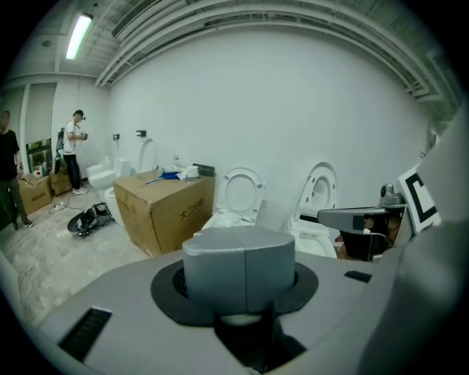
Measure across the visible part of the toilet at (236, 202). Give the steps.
Real size ~ 36.4 cm
Edges: (217, 195), (258, 211)
Size in pixels = sqrt((258 - 217)**2 + (211 - 195)**2) = 44 px
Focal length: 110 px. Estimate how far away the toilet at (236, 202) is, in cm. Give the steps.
Depth = focal length * real size / size in pixels = 110 * 36.4 / 44 = 91.0 cm
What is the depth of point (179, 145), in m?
1.245
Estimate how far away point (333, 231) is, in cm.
102.0
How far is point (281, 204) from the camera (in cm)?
111.9
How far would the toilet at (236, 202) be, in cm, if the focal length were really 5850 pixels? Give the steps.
Depth = focal length * real size / size in pixels = 5850 * 36.4 / 44 = 4839.5 cm
